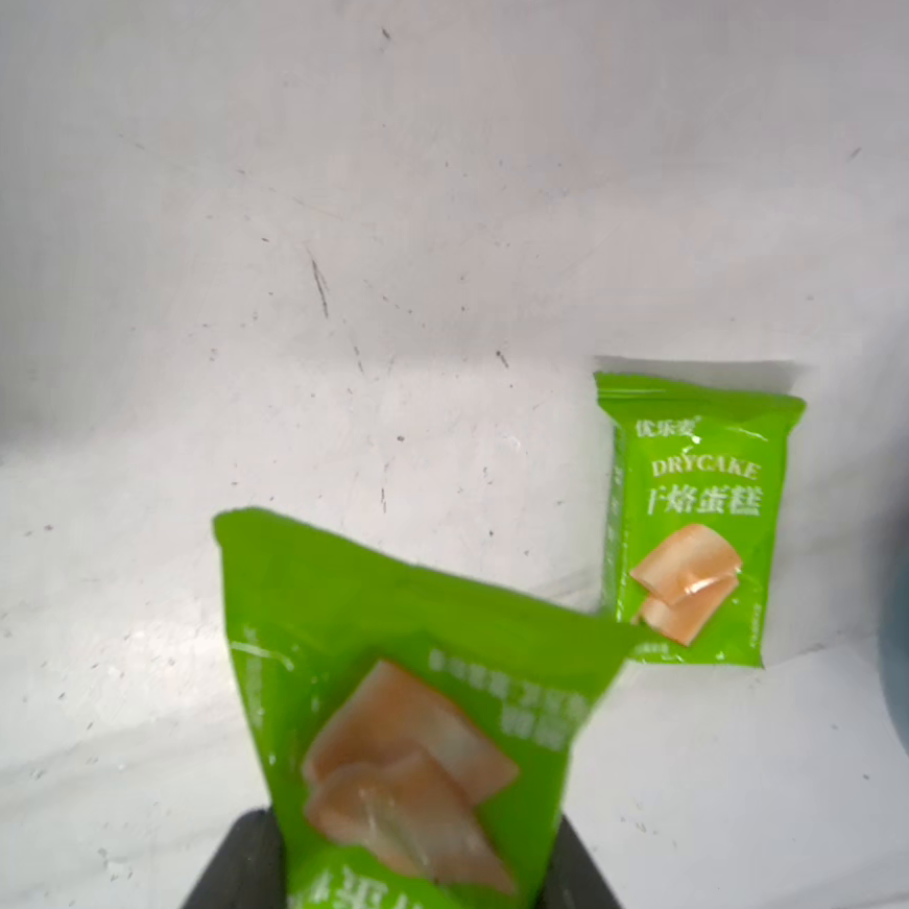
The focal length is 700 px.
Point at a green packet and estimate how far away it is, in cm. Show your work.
Location: (702, 444)
Endpoints: (663, 660), (701, 387)
Size in the image = √((701 − 663)² + (660 − 387)²) = 276 px
Physical size ≈ 7.3 cm
Distance from the camera = focal length × physical size ÷ size in the image = 700 × 7.3 ÷ 276 = 18.5 cm
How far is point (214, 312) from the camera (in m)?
0.20
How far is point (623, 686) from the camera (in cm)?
21.9
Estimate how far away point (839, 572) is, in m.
0.21
